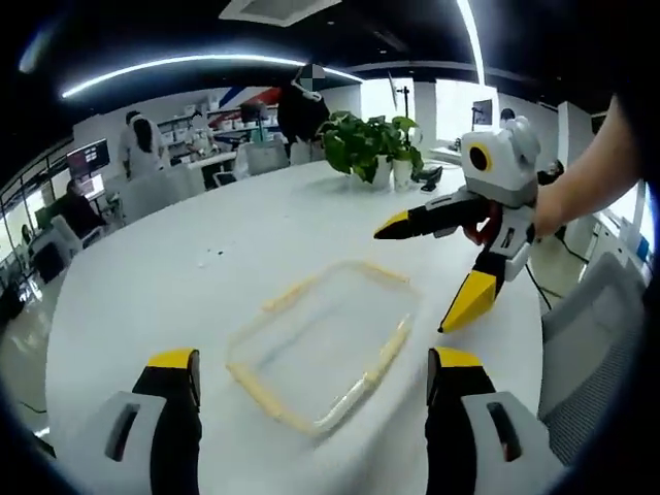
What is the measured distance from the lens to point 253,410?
16.2cm

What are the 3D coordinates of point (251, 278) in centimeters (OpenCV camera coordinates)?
(-11.9, 4.8, 34.3)

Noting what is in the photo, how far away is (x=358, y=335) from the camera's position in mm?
245

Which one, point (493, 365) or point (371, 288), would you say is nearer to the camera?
point (493, 365)

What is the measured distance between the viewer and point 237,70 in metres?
3.581

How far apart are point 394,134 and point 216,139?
500.7 cm

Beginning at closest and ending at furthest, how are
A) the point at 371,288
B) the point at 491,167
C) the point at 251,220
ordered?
1. the point at 491,167
2. the point at 371,288
3. the point at 251,220

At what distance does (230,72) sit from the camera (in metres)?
3.563

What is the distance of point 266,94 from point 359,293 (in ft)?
20.972

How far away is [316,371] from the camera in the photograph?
20.5 cm

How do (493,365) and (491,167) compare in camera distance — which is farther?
(493,365)

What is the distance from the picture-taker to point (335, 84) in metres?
5.171

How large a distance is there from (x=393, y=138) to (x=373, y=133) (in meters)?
0.069

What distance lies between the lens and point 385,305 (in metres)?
0.285

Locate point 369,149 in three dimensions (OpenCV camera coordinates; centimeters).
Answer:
(14.7, -32.2, 63.9)

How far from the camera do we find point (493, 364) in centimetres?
17.7

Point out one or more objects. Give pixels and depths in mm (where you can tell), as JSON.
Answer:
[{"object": "clear container", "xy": [323, 355]}, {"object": "white desk", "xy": [206, 278], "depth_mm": 344}]

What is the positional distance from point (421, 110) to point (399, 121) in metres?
5.457
